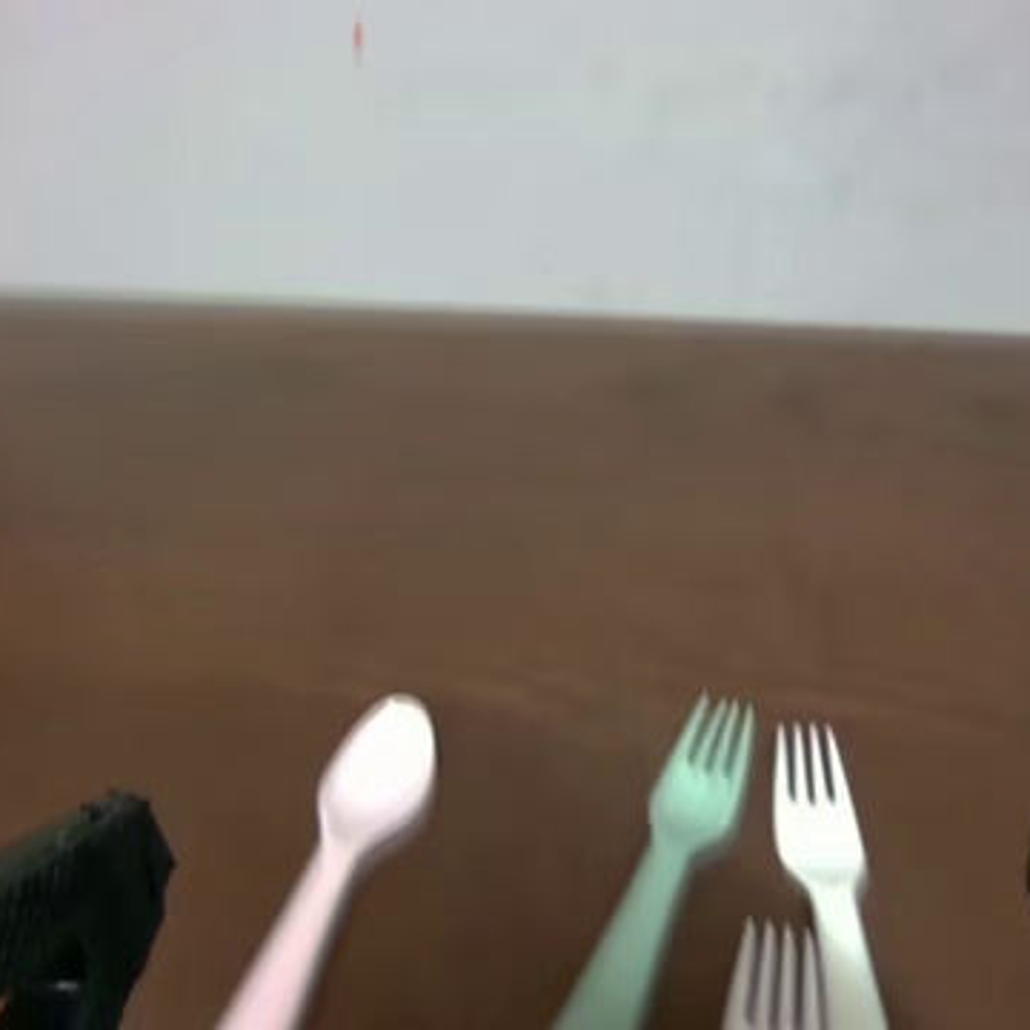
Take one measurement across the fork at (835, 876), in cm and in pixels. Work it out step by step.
Actual size ~ 2.1 cm
Opposite edges: (798, 886), (865, 869)
Size in pixels = sqrt((865 - 798)**2 + (886 - 869)**2) = 69 px
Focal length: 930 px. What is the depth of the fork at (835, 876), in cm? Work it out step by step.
Depth = focal length * actual size / size in pixels = 930 * 2.1 / 69 = 28.3 cm
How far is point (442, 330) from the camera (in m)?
0.599
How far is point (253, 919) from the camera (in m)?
0.262
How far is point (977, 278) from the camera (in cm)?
56.6
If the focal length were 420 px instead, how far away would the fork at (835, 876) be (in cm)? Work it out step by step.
Depth = focal length * actual size / size in pixels = 420 * 2.1 / 69 = 12.8 cm
